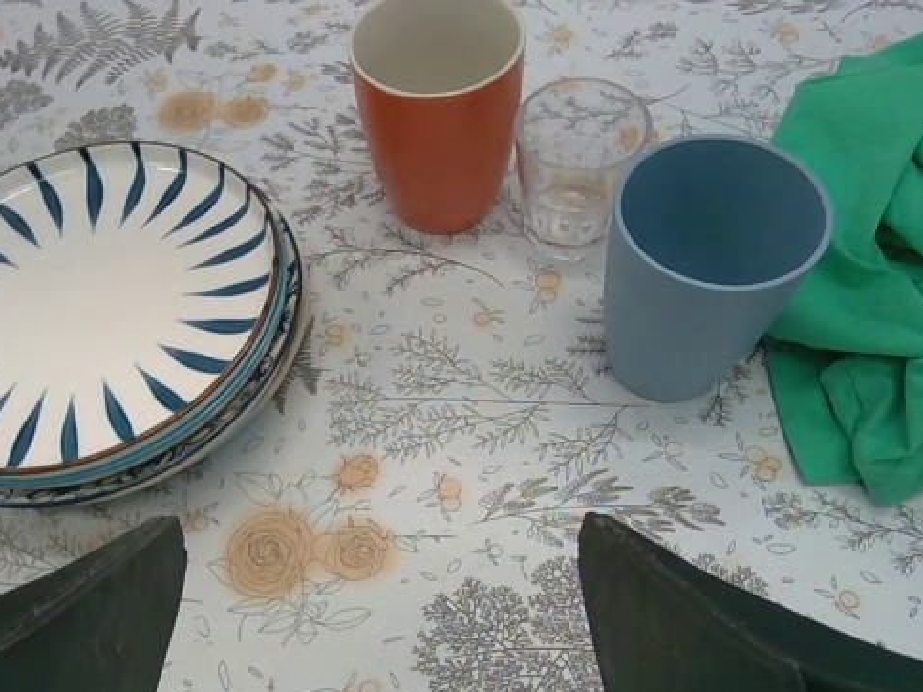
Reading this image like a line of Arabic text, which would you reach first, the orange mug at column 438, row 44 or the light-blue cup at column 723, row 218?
The light-blue cup

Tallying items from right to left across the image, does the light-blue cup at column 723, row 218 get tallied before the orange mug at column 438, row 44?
Yes

